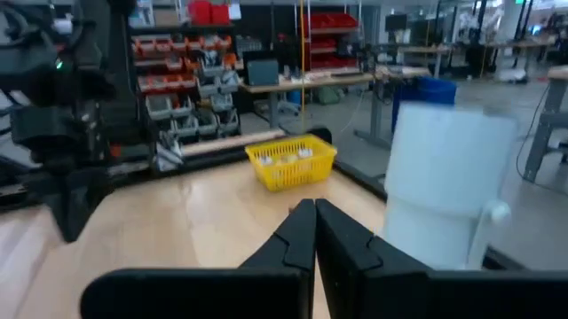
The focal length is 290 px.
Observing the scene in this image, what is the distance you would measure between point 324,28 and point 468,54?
9.390 ft

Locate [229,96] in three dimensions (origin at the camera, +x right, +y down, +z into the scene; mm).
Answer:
(-433, -513, 2261)

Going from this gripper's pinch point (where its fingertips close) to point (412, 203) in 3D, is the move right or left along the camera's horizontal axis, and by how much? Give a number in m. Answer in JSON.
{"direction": "right", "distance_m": 0.113}

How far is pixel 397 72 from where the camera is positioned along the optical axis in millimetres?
2745

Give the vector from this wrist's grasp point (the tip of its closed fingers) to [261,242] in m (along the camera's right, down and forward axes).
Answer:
(-0.044, 0.096, 0.299)

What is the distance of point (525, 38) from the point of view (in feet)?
15.887

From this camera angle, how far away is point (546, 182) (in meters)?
2.131

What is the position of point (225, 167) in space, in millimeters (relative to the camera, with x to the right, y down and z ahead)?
(-134, 13, 657)

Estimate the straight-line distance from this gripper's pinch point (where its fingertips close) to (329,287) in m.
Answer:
0.032

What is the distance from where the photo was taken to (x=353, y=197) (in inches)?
20.05

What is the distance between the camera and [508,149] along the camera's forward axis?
0.254 metres

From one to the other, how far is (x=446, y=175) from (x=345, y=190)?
0.280m

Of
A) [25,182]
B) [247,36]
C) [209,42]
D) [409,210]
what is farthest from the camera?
[247,36]

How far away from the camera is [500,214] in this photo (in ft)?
0.804

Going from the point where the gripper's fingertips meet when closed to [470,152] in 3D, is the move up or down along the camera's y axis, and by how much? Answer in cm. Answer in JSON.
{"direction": "up", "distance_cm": 2.6}

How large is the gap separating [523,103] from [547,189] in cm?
235.9

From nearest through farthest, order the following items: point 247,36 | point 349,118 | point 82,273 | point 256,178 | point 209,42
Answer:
point 82,273, point 256,178, point 209,42, point 247,36, point 349,118

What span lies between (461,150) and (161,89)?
2131 millimetres

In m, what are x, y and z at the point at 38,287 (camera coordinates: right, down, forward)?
(-0.297, 0.152, 0.345)

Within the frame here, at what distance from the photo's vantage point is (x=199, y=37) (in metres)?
2.020

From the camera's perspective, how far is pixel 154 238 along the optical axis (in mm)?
425

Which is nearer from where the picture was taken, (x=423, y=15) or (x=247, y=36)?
(x=247, y=36)

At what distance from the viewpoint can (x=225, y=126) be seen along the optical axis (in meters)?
2.356

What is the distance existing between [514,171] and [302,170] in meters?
2.564

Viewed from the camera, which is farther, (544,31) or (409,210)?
(544,31)

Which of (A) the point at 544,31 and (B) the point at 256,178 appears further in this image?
(A) the point at 544,31

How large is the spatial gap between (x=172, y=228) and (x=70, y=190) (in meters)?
0.160
